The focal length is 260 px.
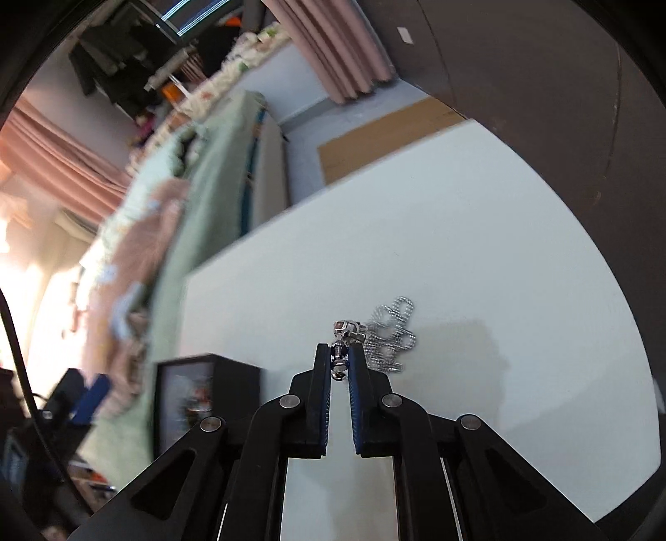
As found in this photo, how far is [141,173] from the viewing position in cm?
75.5

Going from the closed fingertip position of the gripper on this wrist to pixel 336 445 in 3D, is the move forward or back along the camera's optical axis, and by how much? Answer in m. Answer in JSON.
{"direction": "forward", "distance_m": 0.030}

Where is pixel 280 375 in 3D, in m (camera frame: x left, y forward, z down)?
(0.048, 0.208, 0.077)

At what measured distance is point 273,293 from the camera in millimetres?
253

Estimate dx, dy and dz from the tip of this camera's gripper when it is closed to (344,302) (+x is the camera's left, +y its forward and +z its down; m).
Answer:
(-0.005, 0.079, -0.023)

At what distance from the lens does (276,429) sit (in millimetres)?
63

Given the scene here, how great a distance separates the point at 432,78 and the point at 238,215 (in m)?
1.02

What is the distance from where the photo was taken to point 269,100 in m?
1.27

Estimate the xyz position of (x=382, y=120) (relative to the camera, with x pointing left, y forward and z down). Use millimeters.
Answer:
(-223, 1052, -805)

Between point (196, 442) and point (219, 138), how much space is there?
3.158ft

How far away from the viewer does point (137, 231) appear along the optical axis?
0.50m

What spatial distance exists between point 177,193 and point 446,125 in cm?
101.5

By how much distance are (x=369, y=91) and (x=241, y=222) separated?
122.4cm

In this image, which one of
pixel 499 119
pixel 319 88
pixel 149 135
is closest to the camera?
pixel 499 119

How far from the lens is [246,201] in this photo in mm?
692

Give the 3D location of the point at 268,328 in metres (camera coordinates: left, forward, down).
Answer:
(0.065, 0.237, 0.040)

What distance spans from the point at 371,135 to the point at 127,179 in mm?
1769

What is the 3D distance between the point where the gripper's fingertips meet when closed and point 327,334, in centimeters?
7.5

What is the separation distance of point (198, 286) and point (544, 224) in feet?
1.34

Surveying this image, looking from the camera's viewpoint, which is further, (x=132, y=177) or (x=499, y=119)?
(x=132, y=177)

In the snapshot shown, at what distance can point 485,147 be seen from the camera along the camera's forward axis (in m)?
0.19

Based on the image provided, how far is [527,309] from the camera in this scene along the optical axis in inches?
5.23

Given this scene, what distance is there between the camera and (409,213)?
0.695 ft

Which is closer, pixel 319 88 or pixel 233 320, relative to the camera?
pixel 233 320

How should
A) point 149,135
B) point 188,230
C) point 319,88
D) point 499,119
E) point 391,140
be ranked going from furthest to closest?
1. point 149,135
2. point 319,88
3. point 391,140
4. point 499,119
5. point 188,230

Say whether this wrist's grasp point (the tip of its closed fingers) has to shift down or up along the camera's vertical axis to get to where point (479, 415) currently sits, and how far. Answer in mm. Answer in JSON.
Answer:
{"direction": "down", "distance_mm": 42}

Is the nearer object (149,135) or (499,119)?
(499,119)
